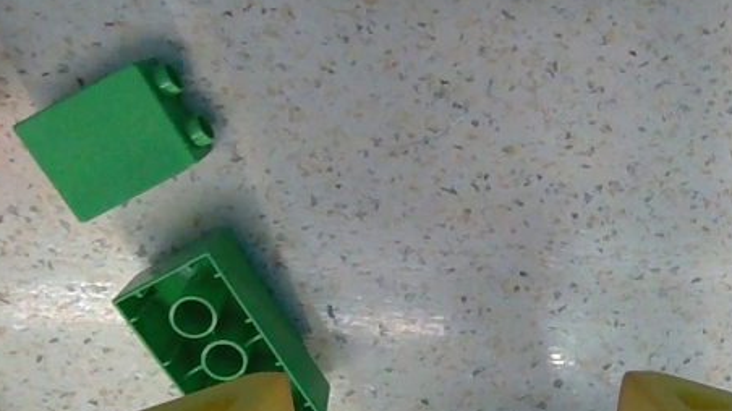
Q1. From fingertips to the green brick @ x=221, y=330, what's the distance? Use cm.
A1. roughly 11.4 cm

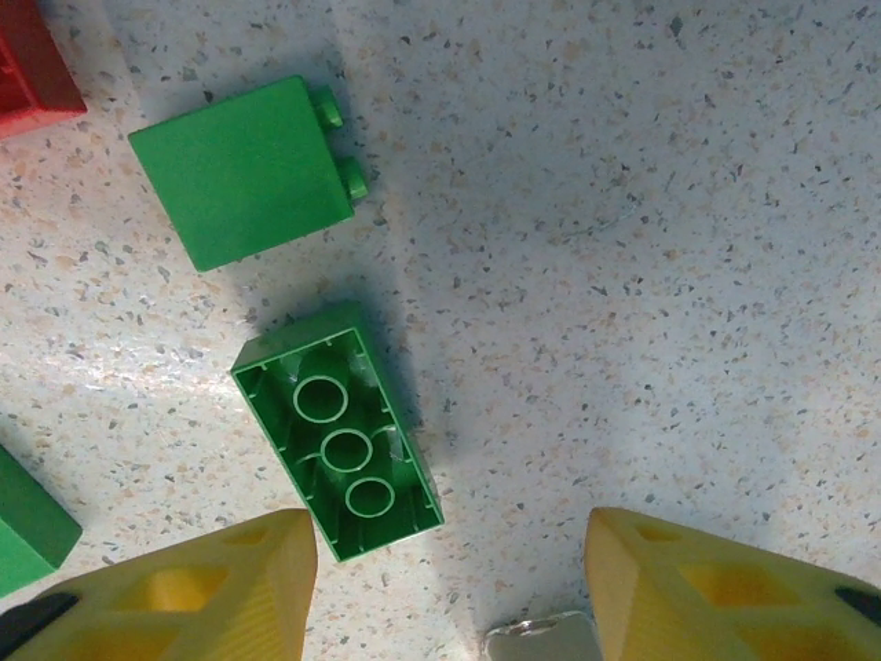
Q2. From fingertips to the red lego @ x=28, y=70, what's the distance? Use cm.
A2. roughly 11.4 cm

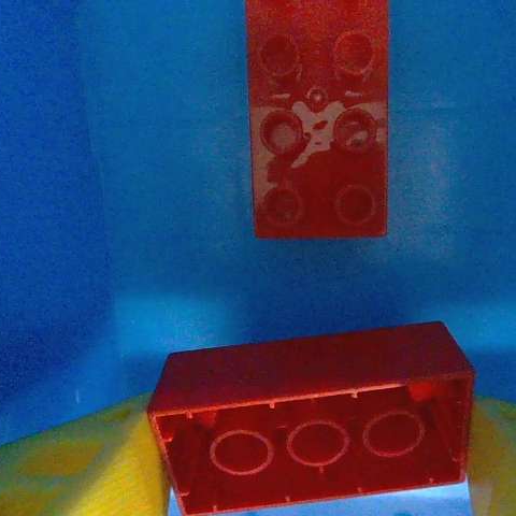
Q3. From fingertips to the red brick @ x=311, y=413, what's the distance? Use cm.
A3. roughly 0.8 cm

